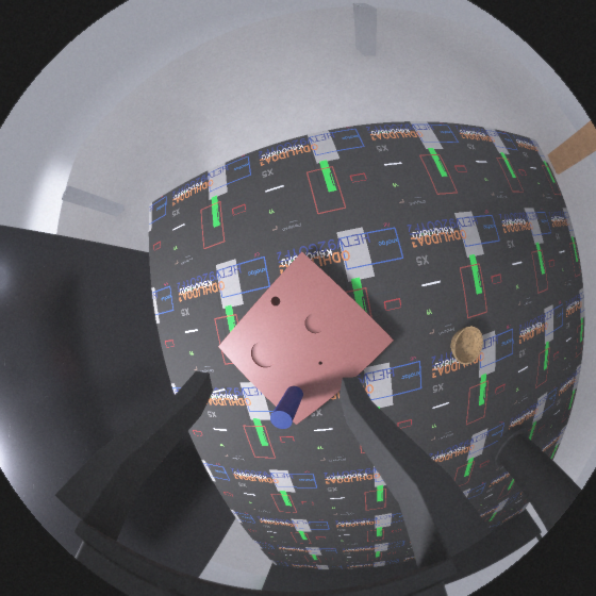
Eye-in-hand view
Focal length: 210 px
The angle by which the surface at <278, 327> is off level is 0 degrees.
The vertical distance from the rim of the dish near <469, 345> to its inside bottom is 0.014 metres.
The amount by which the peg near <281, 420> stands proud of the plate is 0.066 metres.
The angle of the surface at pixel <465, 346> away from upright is 89 degrees.
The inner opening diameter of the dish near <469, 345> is 0.047 metres.
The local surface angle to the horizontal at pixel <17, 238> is 90 degrees.
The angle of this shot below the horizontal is 79 degrees.
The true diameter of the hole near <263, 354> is 0.036 metres.
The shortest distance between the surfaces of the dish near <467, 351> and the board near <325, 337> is 0.086 metres.
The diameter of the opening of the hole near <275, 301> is 0.012 metres.
